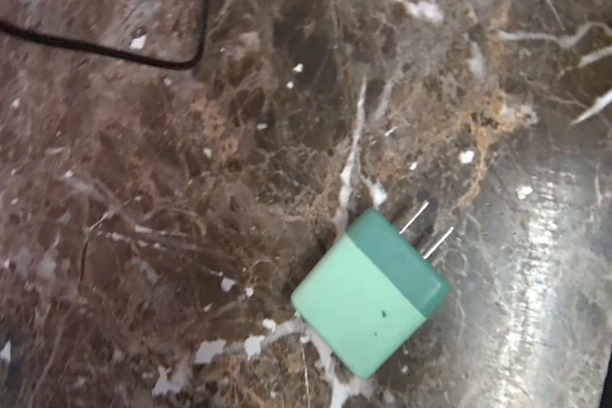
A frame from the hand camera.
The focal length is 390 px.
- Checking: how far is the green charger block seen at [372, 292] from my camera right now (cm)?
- 13.5 centimeters
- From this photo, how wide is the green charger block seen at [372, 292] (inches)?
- 1.7 inches
